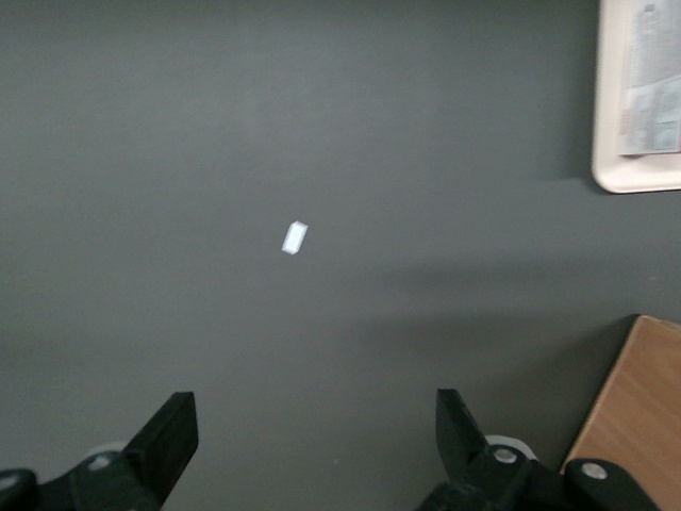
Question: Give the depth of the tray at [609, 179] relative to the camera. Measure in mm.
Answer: Depth: 484 mm.

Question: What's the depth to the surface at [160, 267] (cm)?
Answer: I'd say 54.2 cm.

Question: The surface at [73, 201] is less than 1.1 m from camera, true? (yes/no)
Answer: Yes.

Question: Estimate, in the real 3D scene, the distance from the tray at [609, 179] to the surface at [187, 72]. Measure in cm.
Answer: It comes to 51.5 cm.

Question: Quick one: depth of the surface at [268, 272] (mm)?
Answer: It's about 536 mm away.

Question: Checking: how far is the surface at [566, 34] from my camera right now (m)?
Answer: It's 0.457 m away.

